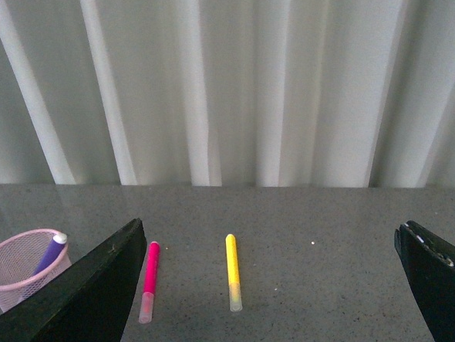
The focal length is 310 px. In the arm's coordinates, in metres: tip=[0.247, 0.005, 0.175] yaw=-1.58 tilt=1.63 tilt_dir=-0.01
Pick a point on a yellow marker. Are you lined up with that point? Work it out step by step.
Yellow marker: at (233, 266)
Spot straight below the gripper: below the image
Offset right in the image ≈ -0.029 m
Offset up in the image ≈ 0.251 m
Image right, in the arm's axes = (cos(yaw), sin(yaw)) = (cos(-1.58), sin(-1.58)) = (-0.009, -1.000)
Image up, in the arm's axes = (-sin(yaw), cos(yaw)) = (1.000, -0.009)
Move = offset right · image right + offset up · image up = -0.029 · (-0.009, -1.000) + 0.251 · (1.000, -0.009) = (0.251, 0.027) m
New position = tip + move = (0.247, 0.005) + (0.251, 0.027) = (0.498, 0.032) m
Distance to move = √(0.251² + 0.027²) = 0.252 m
Lined up (within 0.02 m)? 0.252 ≥ 0.02, so no
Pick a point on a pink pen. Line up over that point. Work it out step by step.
Pink pen: at (153, 251)
Spot straight below the gripper: below the image
Offset right in the image ≈ -0.153 m
Offset up in the image ≈ 0.280 m
Image right, in the arm's axes = (cos(yaw), sin(yaw)) = (cos(-1.58), sin(-1.58)) = (-0.009, -1.000)
Image up, in the arm's axes = (-sin(yaw), cos(yaw)) = (1.000, -0.009)
Move = offset right · image right + offset up · image up = -0.153 · (-0.009, -1.000) + 0.280 · (1.000, -0.009) = (0.281, 0.150) m
New position = tip + move = (0.247, 0.005) + (0.281, 0.150) = (0.528, 0.155) m
Distance to move = √(0.281² + 0.150²) = 0.319 m
Lined up to begin with (within 0.02 m)? 0.319 ≥ 0.02, so no
